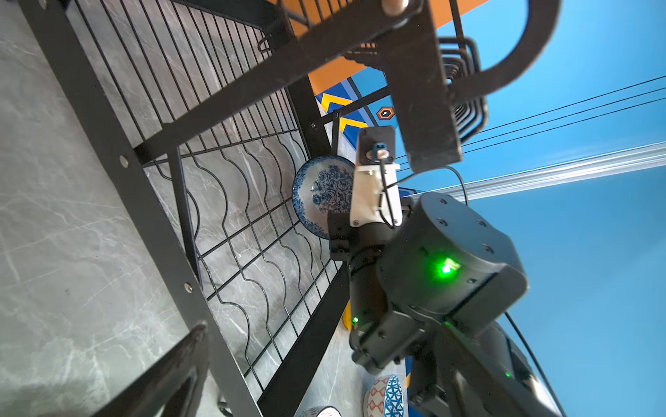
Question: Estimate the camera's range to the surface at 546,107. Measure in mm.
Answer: ~552mm.

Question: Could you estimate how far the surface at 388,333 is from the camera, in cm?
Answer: ~16.6cm.

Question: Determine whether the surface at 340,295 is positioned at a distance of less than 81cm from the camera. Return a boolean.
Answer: True

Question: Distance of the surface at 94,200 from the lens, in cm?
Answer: ~18.8cm.

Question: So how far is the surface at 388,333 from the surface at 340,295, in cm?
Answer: ~21.6cm.

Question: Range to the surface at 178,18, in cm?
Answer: ~25.8cm.

